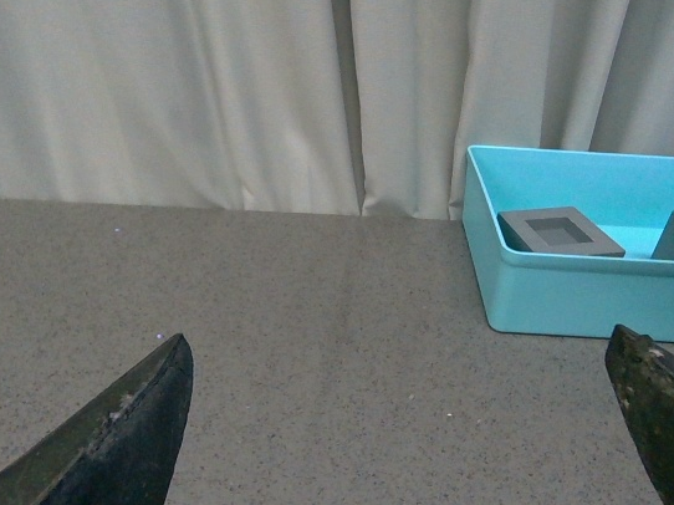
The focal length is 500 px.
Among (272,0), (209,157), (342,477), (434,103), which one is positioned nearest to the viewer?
(342,477)

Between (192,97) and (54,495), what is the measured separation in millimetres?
601

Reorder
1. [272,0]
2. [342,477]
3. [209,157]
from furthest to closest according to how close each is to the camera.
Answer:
[209,157] > [272,0] > [342,477]

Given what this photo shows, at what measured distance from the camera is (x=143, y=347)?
1.522 feet

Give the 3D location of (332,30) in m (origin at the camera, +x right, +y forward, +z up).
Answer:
(-0.005, 0.543, 0.243)

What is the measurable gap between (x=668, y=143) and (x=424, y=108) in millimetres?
322

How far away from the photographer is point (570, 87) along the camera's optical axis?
0.59 metres

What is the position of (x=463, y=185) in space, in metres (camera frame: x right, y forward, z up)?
(0.165, 0.645, 0.087)

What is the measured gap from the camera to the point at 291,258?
0.60 m

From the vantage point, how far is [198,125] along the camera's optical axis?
0.62 meters

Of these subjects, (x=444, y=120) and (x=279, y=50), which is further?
(x=444, y=120)

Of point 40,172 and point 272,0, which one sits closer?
point 272,0

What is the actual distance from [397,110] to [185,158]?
275 mm

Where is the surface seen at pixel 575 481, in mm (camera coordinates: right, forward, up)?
(173, 353, -166)

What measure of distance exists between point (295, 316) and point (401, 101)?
275 mm

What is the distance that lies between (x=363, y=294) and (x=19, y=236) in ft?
1.44

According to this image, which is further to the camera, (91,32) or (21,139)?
(21,139)

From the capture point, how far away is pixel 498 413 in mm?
405

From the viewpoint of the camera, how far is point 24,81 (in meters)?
0.60

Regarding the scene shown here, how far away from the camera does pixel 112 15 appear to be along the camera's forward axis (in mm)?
552

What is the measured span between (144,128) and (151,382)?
0.61 metres

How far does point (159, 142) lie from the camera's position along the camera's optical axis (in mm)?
631

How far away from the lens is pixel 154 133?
625mm
